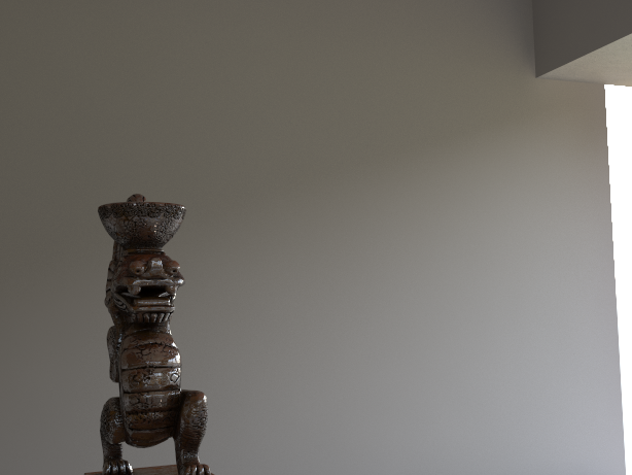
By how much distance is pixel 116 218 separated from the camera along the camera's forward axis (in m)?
0.95

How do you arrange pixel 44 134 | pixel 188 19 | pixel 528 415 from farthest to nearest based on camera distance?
1. pixel 528 415
2. pixel 188 19
3. pixel 44 134

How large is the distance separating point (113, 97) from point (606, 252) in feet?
9.51

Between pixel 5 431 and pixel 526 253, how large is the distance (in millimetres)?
2835

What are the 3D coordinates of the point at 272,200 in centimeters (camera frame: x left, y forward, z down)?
(22, 460, -18)

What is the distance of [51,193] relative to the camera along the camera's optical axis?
424cm

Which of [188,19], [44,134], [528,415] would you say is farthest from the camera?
[528,415]

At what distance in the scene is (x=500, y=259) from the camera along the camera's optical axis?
5019mm

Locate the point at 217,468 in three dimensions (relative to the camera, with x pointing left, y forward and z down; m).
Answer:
(0.47, 4.37, 1.10)

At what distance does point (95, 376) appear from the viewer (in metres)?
4.22

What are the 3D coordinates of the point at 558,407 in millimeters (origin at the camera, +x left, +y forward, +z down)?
(-1367, 5051, 958)

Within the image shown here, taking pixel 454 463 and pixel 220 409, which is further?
pixel 454 463

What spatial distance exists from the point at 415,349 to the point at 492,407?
0.56 m

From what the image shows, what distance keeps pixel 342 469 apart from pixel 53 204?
6.22 ft

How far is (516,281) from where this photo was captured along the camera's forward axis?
504 centimetres

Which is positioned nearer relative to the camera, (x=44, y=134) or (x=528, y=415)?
(x=44, y=134)

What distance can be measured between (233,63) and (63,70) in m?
0.81

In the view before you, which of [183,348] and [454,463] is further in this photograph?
[454,463]

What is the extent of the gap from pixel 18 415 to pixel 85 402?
290mm

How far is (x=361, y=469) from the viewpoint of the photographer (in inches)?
182

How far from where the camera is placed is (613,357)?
5.22m

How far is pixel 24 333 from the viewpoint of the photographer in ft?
13.6

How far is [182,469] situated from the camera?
93 cm
